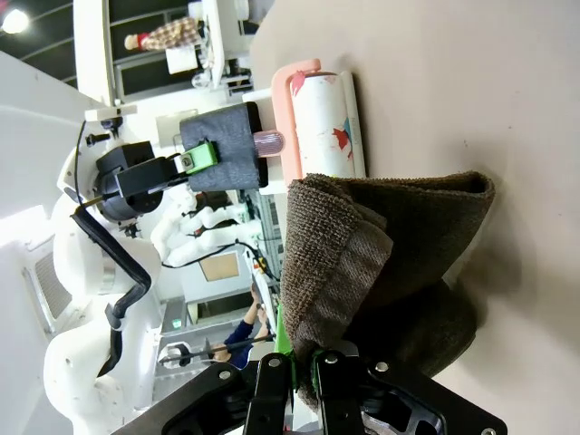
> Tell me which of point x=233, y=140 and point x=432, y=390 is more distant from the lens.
point x=233, y=140
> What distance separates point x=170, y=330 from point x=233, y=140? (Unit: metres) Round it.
5.1 m
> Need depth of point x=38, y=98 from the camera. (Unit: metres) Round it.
2.6 m
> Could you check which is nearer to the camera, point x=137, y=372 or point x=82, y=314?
point x=82, y=314
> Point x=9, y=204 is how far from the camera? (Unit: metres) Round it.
1.9 m
